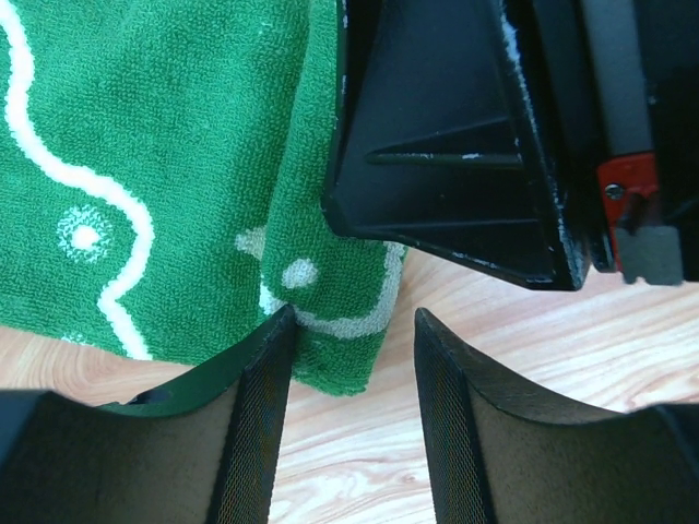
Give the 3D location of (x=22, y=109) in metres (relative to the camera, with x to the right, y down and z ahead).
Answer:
(-0.106, -0.049, 0.134)

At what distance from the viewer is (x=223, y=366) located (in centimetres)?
9.4

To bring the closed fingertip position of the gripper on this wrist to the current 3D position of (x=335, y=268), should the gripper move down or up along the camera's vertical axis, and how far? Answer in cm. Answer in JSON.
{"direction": "up", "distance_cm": 2.0}

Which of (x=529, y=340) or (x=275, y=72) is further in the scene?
(x=529, y=340)

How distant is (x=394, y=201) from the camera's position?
10.3 cm

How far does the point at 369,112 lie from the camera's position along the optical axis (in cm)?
9.2

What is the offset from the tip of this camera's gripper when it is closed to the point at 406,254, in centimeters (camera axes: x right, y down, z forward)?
(1.9, -2.4, 0.6)

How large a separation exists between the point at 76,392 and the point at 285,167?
137 mm

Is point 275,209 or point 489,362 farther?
point 275,209

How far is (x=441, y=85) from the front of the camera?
7.6cm

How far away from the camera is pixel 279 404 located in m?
0.12

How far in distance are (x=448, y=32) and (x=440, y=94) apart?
0.034ft

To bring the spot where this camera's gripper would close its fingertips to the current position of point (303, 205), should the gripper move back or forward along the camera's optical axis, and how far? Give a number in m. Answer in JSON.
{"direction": "back", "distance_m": 0.020}

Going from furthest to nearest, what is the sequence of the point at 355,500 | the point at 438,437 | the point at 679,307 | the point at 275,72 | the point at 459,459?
the point at 355,500 → the point at 679,307 → the point at 275,72 → the point at 438,437 → the point at 459,459

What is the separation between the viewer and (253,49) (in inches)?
4.96

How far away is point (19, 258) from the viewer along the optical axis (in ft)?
0.48

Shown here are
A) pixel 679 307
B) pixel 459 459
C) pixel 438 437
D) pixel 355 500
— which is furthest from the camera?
pixel 355 500

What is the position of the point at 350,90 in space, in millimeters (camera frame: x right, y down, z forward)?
(-1, -37, 89)

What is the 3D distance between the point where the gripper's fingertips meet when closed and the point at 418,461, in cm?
7.1

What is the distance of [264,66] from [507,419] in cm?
11.5

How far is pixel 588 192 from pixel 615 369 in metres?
0.13

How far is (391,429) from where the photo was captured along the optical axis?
171 mm

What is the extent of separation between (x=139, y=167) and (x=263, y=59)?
0.06 meters

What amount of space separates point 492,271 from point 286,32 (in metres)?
0.09

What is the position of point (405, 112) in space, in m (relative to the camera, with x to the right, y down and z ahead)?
(0.010, -0.030, 0.085)

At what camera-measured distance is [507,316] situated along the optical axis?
158mm

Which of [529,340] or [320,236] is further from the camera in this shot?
[529,340]
